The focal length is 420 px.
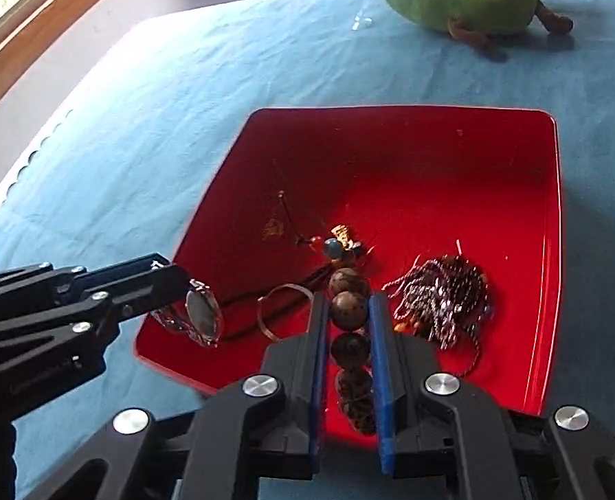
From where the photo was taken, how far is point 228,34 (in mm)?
604

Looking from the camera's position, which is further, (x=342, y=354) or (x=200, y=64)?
(x=200, y=64)

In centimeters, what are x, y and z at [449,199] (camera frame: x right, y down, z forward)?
(10.9, -3.8, 31.3)

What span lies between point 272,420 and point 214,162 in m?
0.389

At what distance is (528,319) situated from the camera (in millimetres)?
245

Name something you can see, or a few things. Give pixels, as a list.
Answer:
- thin silver ring (284,312)

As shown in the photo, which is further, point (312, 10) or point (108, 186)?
point (312, 10)

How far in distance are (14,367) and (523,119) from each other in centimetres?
30.7

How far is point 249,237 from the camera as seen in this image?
14.16 inches

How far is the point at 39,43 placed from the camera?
1.138 m

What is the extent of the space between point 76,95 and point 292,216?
0.628 meters

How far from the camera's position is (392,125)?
1.011 feet

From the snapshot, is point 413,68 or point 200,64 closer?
point 413,68

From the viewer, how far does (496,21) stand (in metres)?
0.354

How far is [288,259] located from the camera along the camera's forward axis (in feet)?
1.109

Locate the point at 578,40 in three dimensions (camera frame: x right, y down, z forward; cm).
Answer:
(28.8, -21.7, 34.2)

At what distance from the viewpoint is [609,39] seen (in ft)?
1.078

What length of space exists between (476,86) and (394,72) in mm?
91
